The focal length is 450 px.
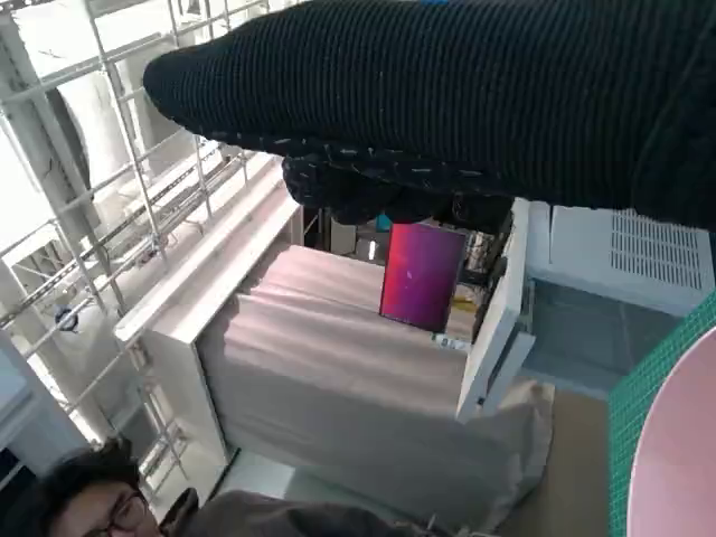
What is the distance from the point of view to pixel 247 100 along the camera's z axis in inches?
3.11

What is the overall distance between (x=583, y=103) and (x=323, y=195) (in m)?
0.066

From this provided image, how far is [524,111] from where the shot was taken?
6.6cm

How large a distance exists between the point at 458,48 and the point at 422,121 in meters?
0.011

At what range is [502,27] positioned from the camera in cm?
6.6

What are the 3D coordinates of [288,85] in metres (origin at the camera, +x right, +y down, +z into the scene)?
(-0.012, -0.031, 0.076)

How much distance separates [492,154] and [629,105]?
0.019m

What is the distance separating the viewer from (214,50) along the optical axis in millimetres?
82

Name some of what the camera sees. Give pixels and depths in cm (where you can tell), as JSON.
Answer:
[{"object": "glove", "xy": [448, 101], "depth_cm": 6.8}, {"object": "person", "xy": [88, 503]}]

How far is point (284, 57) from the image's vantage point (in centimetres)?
7.5

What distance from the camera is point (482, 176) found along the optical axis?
73 millimetres

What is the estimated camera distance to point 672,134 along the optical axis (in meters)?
0.058

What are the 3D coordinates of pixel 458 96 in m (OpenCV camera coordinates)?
(0.015, -0.026, 0.068)

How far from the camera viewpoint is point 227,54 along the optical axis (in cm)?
7.9

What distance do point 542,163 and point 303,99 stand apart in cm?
4.0
